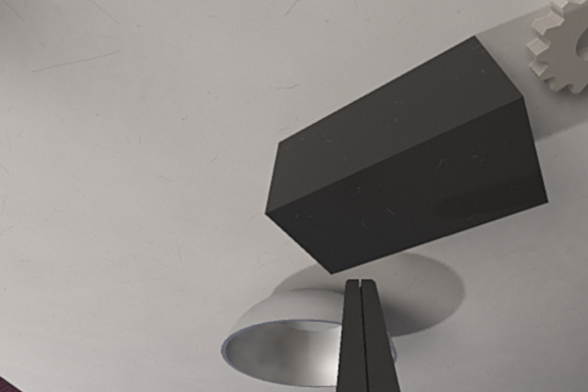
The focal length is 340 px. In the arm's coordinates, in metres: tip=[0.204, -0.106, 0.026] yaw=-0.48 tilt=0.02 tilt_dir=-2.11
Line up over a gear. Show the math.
Gear: at (580, 13)
Spot straight below the gripper: (356, 230)
Offset right in the image ≈ 0.073 m
Offset up in the image ≈ 0.068 m
Image right, in the arm's axes = (cos(yaw), sin(yaw)) = (cos(-0.48), sin(-0.48)) = (0.887, -0.462)
Image up, in the arm's axes = (-sin(yaw), cos(yaw)) = (0.462, 0.887)
Move = offset right × image right + offset up × image up = 0.073 × (0.887, -0.462) + 0.068 × (0.462, 0.887) = (0.096, 0.027) m
Goal = tip + move = (0.204, -0.106) + (0.096, 0.027) = (0.300, -0.079) m
Length of the move = √(0.096² + 0.027²) = 0.100 m
Lined up before the move (within 0.02 m)? 0.100 ≥ 0.02, so no
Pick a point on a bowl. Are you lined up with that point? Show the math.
Bowl: at (290, 341)
Spot straight below the gripper: (356, 230)
Offset right in the image ≈ -0.045 m
Offset up in the image ≈ -0.193 m
Image right, in the arm's axes = (cos(yaw), sin(yaw)) = (cos(-0.48), sin(-0.48)) = (0.887, -0.462)
Image up, in the arm's axes = (-sin(yaw), cos(yaw)) = (0.462, 0.887)
Move = offset right × image right + offset up × image up = -0.045 × (0.887, -0.462) + (-0.193) × (0.462, 0.887) = (-0.129, -0.150) m
Goal = tip + move = (0.204, -0.106) + (-0.129, -0.150) = (0.075, -0.256) m
Length of the move = √((-0.129)² + (-0.150)²) = 0.198 m
Lined up (within 0.02 m)? 0.198 ≥ 0.02, so no
